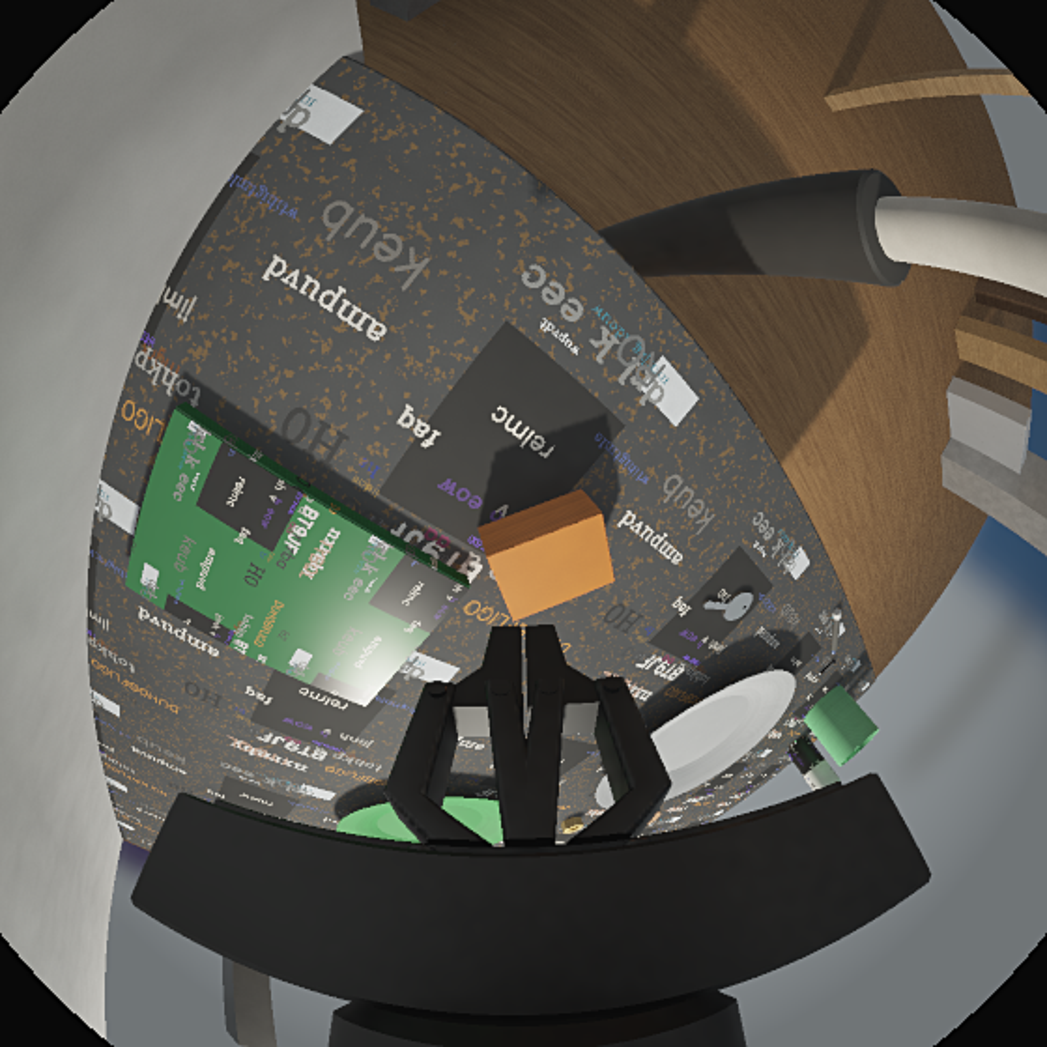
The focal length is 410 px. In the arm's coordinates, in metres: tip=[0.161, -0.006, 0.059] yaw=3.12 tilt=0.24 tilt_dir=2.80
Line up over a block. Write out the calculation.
Block: at (548, 554)
Spot straight below the gripper: (474, 500)
Gap right in the image ≈ 0.029 m
Gap up in the image ≈ -0.018 m
Image right, in the arm's axes = (cos(yaw), sin(yaw)) = (cos(3.12), sin(3.12)) = (-1.000, 0.022)
Image up, in the arm's axes = (-sin(yaw), cos(yaw)) = (-0.022, -1.000)
Move = gap right · image right + gap up · image up = 0.029 · (-1.000, 0.022) + (-0.018) · (-0.022, -1.000) = (-0.029, 0.019) m
New position = tip + move = (0.161, -0.006) + (-0.029, 0.019) = (0.132, 0.013) m
Length of the move = √((-0.029)² + 0.019²) = 0.035 m
Lined up to begin with (within 0.02 m)? 0.035 ≥ 0.02, so no
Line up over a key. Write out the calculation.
Key: at (731, 604)
Spot straight below the gripper: (474, 500)
Gap right in the image ≈ 0.192 m
Gap up in the image ≈ -0.114 m
Image right, in the arm's axes = (cos(yaw), sin(yaw)) = (cos(3.12), sin(3.12)) = (-1.000, 0.022)
Image up, in the arm's axes = (-sin(yaw), cos(yaw)) = (-0.022, -1.000)
Move = gap right · image right + gap up · image up = 0.192 · (-1.000, 0.022) + (-0.114) · (-0.022, -1.000) = (-0.189, 0.118) m
New position = tip + move = (0.161, -0.006) + (-0.189, 0.118) = (-0.028, 0.112) m
Length of the move = √((-0.189)² + 0.118²) = 0.223 m
Lined up to begin with (within 0.02 m)? 0.223 ≥ 0.02, so no
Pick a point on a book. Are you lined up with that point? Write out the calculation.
Book: at (281, 565)
Spot straight below the gripper: (474, 500)
Gap right in the image ≈ -0.102 m
Gap up in the image ≈ -0.015 m
Image right, in the arm's axes = (cos(yaw), sin(yaw)) = (cos(3.12), sin(3.12)) = (-1.000, 0.022)
Image up, in the arm's axes = (-sin(yaw), cos(yaw)) = (-0.022, -1.000)
Move = gap right · image right + gap up · image up = -0.102 · (-1.000, 0.022) + (-0.015) · (-0.022, -1.000) = (0.102, 0.013) m
New position = tip + move = (0.161, -0.006) + (0.102, 0.013) = (0.263, 0.007) m
Length of the move = √(0.102² + 0.013²) = 0.103 m
Lined up (within 0.02 m)? 0.103 ≥ 0.02, so no
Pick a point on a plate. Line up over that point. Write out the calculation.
Plate: at (717, 731)
Spot straight below the gripper: (474, 500)
Gap right in the image ≈ 0.258 m
Gap up in the image ≈ -0.339 m
Image right, in the arm's axes = (cos(yaw), sin(yaw)) = (cos(3.12), sin(3.12)) = (-1.000, 0.022)
Image up, in the arm's axes = (-sin(yaw), cos(yaw)) = (-0.022, -1.000)
Move = gap right · image right + gap up · image up = 0.258 · (-1.000, 0.022) + (-0.339) · (-0.022, -1.000) = (-0.251, 0.345) m
New position = tip + move = (0.161, -0.006) + (-0.251, 0.345) = (-0.090, 0.339) m
Length of the move = √((-0.251)² + 0.345²) = 0.427 m
Lined up to begin with (within 0.02 m)? 0.427 ≥ 0.02, so no
